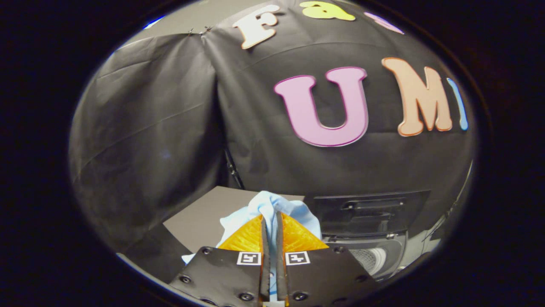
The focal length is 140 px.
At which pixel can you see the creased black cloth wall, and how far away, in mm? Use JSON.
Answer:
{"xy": [161, 128], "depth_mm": 385}

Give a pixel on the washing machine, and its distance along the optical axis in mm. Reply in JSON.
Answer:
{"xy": [374, 238], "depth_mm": 301}

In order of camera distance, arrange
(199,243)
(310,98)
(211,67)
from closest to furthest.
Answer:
(199,243) → (310,98) → (211,67)

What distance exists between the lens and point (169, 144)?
41.6 centimetres

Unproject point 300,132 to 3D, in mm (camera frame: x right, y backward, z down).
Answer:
(94, -502, -114)

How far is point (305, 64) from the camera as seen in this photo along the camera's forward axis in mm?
349

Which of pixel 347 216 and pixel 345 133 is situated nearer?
pixel 347 216

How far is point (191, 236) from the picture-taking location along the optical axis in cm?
25.9

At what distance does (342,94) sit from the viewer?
352mm

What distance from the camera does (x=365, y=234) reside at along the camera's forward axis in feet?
1.058

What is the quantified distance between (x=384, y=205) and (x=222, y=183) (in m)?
0.647

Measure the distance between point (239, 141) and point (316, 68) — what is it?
0.461m

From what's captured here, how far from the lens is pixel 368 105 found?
330 mm

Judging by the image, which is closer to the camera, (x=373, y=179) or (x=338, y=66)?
(x=338, y=66)

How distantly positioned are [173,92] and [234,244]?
0.641 m

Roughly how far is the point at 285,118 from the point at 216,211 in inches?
17.14

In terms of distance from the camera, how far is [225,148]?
633mm

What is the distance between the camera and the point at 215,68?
1.575 feet

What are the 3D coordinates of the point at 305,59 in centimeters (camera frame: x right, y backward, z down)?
(10.0, -33.8, -37.5)
